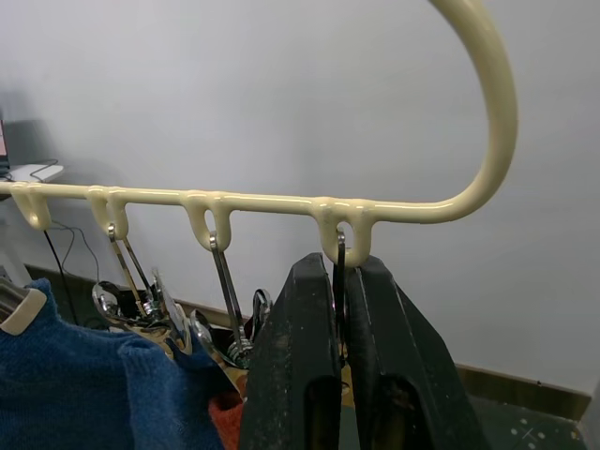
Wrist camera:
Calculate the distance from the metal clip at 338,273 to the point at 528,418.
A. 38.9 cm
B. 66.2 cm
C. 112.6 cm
C
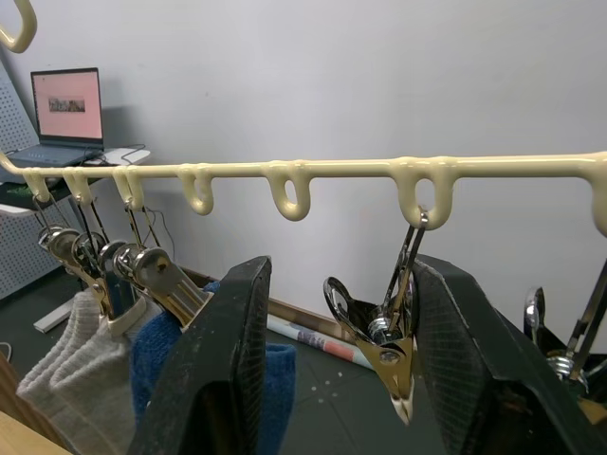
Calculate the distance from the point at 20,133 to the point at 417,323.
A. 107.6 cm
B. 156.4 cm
B
